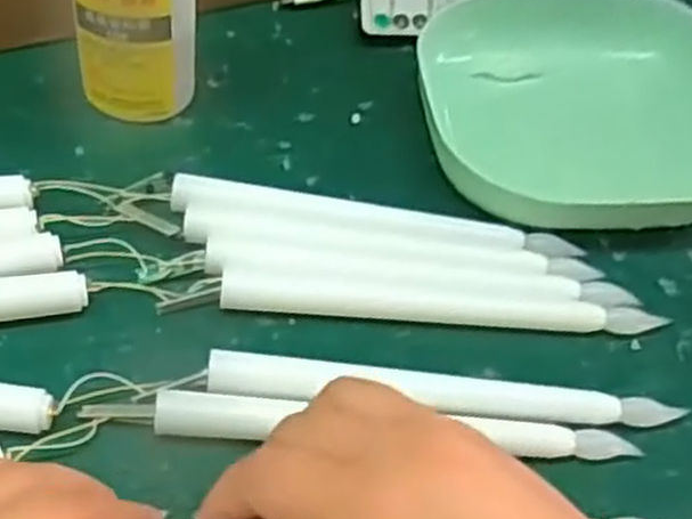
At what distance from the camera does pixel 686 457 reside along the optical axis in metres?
0.35

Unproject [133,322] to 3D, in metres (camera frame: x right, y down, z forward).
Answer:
(-0.089, 0.026, 0.355)

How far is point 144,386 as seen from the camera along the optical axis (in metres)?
0.33

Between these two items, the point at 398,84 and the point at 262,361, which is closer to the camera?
the point at 262,361

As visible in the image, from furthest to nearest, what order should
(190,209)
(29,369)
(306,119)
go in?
(306,119)
(190,209)
(29,369)

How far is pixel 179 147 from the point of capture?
42.6 centimetres

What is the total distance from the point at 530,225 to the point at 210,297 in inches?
5.71

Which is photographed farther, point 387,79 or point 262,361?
point 387,79

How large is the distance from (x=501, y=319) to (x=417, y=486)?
0.481 ft

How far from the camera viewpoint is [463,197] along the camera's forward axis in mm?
418

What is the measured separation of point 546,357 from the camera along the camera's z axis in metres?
0.38

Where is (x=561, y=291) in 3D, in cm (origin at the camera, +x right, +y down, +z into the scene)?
(8.2, 1.5, 38.6)

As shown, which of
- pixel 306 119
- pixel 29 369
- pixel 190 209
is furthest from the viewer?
pixel 306 119

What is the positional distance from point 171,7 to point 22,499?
0.24 meters

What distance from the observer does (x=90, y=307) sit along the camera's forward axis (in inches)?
14.02

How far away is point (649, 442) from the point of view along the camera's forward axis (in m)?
0.35

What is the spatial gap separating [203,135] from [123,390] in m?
0.15

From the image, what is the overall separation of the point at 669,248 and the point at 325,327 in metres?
0.16

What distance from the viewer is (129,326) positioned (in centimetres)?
35.3

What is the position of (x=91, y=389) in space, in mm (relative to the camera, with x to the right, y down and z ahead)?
(-99, 50, 324)

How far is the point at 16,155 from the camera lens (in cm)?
41.4

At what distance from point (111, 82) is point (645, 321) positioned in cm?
25.7
